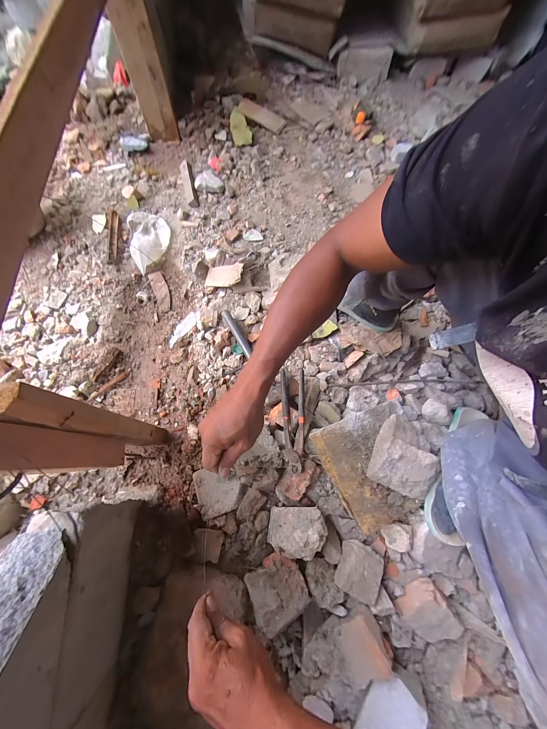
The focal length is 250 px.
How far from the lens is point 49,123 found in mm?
304

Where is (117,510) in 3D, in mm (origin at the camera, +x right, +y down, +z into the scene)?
(-259, 243, 415)

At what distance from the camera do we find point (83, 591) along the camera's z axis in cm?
33.0

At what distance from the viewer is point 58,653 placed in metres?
0.29

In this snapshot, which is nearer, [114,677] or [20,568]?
[20,568]

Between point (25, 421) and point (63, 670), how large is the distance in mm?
315

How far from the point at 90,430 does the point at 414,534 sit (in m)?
0.58

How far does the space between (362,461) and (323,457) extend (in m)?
0.08

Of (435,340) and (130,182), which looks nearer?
(435,340)

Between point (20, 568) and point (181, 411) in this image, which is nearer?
point (20, 568)

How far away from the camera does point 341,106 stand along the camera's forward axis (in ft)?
3.58

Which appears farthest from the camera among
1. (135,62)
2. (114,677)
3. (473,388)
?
(135,62)

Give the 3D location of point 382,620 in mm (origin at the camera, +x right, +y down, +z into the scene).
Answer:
(200, 469, 458)

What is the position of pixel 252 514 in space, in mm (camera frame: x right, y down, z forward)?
(-43, 306, 509)

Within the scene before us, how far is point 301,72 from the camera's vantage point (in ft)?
3.45

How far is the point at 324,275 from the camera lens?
0.32 metres

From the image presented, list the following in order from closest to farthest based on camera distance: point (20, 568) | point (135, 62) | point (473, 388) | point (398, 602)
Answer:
1. point (20, 568)
2. point (398, 602)
3. point (473, 388)
4. point (135, 62)

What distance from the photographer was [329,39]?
1147 mm

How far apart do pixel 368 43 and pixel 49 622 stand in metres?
1.93

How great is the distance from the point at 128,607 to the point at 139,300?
2.200ft

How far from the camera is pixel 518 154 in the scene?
15.2 cm

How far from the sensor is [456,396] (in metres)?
0.59

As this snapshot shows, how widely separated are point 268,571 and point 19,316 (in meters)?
0.85
